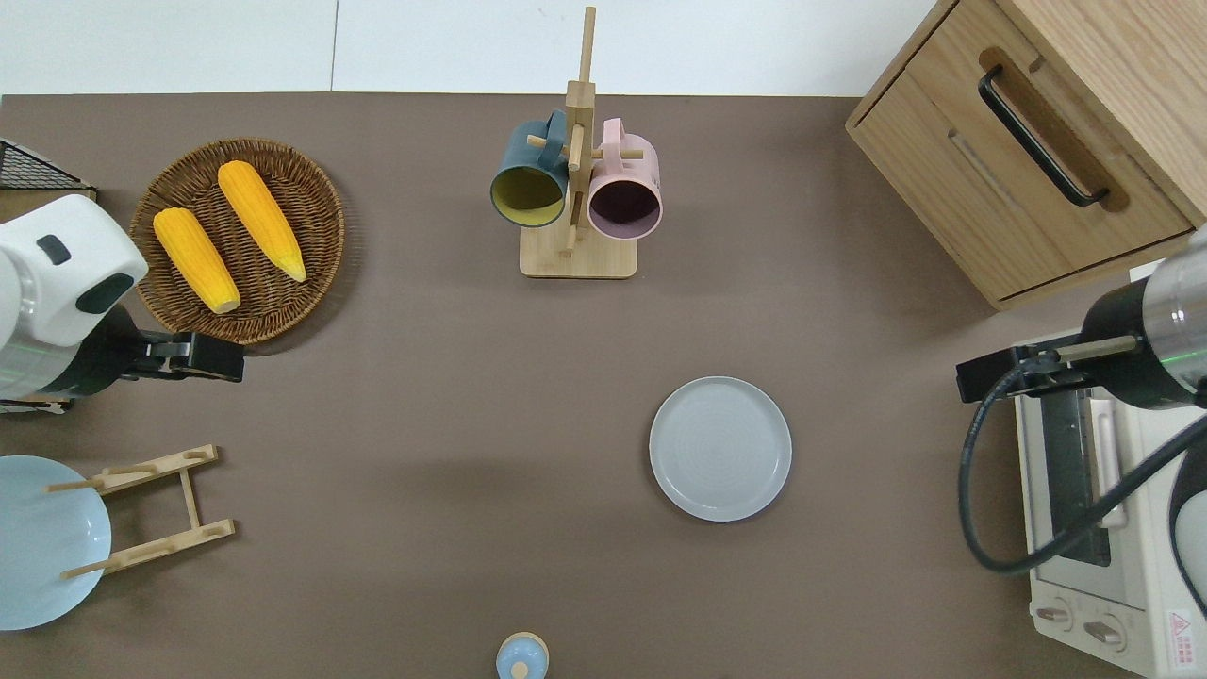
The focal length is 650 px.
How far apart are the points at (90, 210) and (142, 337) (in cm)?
10.2
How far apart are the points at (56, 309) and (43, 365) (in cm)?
3.7
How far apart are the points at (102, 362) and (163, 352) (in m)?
0.043
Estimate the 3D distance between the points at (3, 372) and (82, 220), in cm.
9.6
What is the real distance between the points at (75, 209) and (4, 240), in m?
0.038
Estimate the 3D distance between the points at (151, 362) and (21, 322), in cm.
11.6
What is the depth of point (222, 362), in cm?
49.6
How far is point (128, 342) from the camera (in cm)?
44.4
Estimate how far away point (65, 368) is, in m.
0.406
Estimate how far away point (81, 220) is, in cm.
38.8
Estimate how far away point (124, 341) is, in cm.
44.2
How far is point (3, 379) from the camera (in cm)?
36.4
